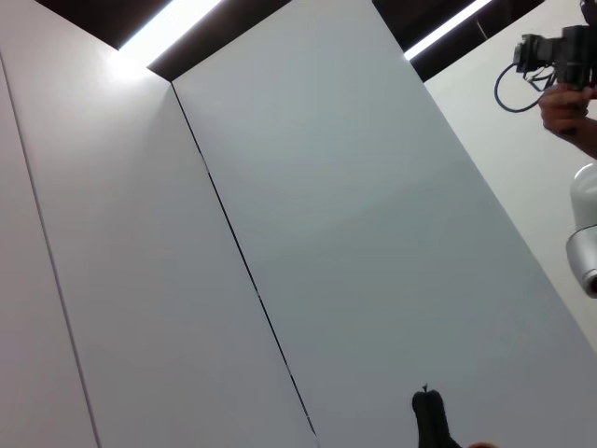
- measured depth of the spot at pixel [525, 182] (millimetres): 2601
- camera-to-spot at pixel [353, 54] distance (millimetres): 1013
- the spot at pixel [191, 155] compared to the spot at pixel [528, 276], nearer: spot at pixel [528, 276]
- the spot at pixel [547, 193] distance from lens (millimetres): 2553
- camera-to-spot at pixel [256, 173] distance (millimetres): 1036
